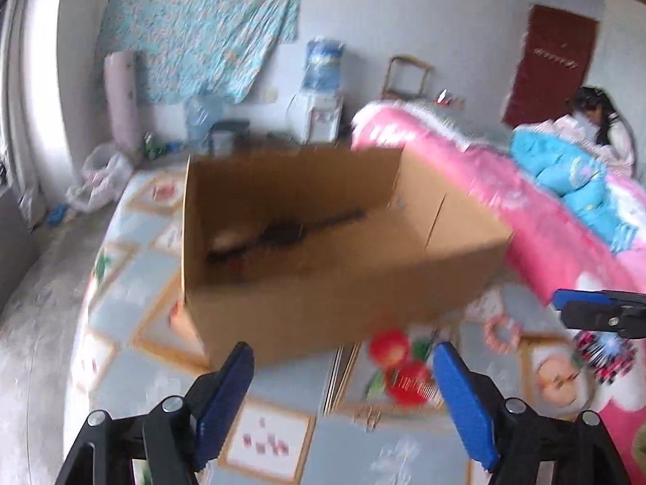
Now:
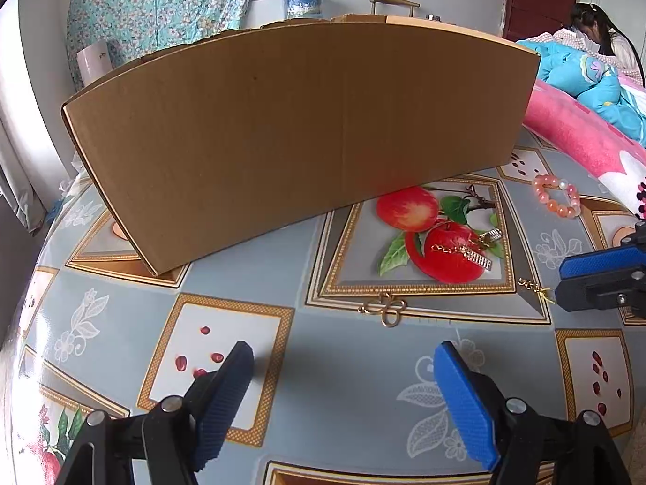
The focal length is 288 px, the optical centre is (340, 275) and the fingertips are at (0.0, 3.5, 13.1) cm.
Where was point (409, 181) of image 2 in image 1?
[397, 323]
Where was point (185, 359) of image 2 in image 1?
[250, 438]
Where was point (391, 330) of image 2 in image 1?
[370, 431]
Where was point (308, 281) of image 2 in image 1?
[325, 398]
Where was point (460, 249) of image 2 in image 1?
[418, 382]
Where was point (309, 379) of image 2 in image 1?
[324, 455]
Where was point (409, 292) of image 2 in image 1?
[382, 410]
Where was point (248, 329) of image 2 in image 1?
[289, 427]
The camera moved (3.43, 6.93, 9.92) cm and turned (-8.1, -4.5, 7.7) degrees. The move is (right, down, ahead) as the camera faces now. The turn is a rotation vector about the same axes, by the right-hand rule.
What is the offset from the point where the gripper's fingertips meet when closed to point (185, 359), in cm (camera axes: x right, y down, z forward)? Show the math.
Same point in image 1: (250, 438)
Lens distortion: large, but it has little effect on this depth
Corrected for the turn = (250, 438) rotated by (8.1, 4.5, -7.7) degrees = (297, 394)
Parallax in x = 297 - 185 = 112 px
Pixels from centre = 297 - 340 = -43 px
Depth = (focal length * move right - pixels from centre * move ahead) / parallax = (288 * 3.43 - (-43) * 9.92) / 112 = (987.84 - (-426.56)) / 112 = 1414.4 / 112 = 12.6 cm
Right of the camera ~ -7.8 cm
Down from the camera ~ 4.3 cm
From the fingertips = (right, down, depth) - fingertips = (-7.8, 4.3, 12.6) - (0.0, 3.5, 13.1) = (-7.8, 0.8, -0.5) cm
Is that point where the fingertips would close? no
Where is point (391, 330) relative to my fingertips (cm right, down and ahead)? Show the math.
Same point in image 1: (370, 431)
Lens distortion: too large to triangulate
Estimated depth ~ 13.0 cm
Right of the camera = (x - centre x) * depth / focal length = (391 - 340) * 13.0 / 288 = 2.3 cm
Down from the camera = (y - centre y) * depth / focal length = (330 - 275) * 13.0 / 288 = 2.5 cm
From the fingertips = (right, down, depth) - fingertips = (2.3, 2.5, 13.0) - (0.0, 3.5, 13.1) = (2.3, -1.0, -0.1) cm
Is that point where the fingertips would close? maybe
